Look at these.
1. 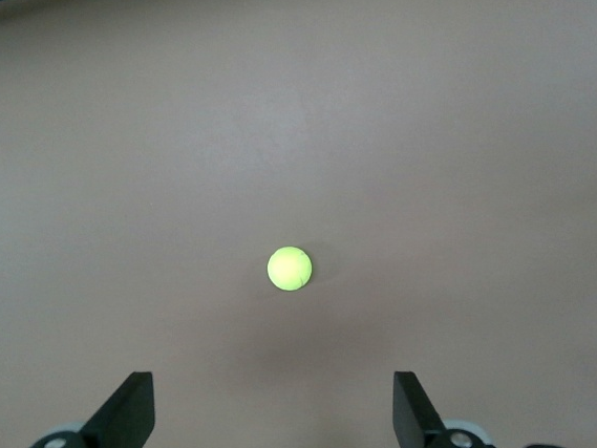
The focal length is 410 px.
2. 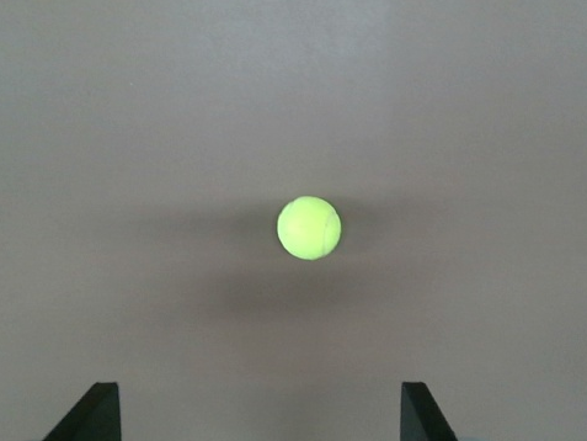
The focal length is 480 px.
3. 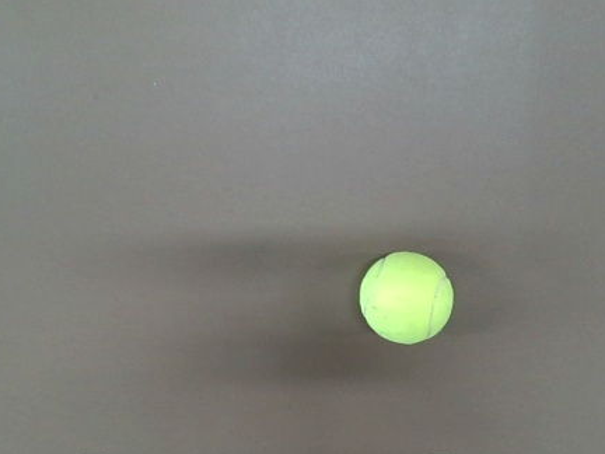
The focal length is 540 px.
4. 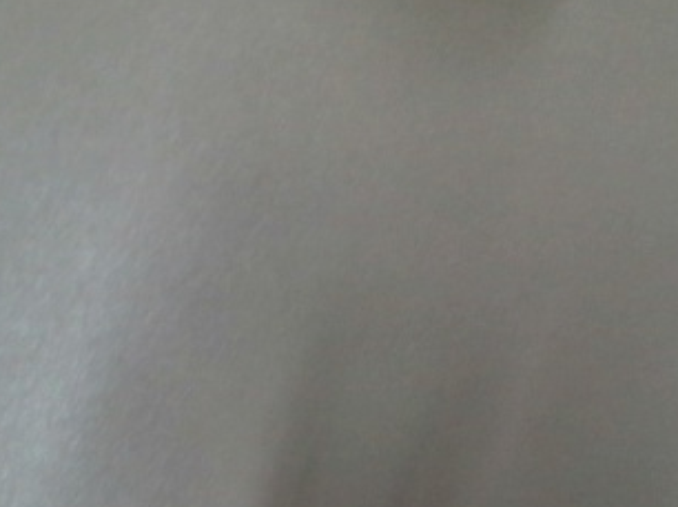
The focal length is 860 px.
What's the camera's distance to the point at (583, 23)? 7.6 in
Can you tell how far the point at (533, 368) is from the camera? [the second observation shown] 22.7 in
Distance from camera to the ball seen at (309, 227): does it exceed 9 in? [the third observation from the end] yep
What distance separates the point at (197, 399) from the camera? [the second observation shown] 23.0 in
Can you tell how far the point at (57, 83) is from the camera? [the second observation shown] 19.4 in
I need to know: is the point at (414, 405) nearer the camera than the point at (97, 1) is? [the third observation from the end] yep
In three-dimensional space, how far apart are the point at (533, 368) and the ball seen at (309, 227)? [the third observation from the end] 13.3 in
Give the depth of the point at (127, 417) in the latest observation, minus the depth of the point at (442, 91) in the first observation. -17.8 in
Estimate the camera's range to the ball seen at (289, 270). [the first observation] 23.4 in
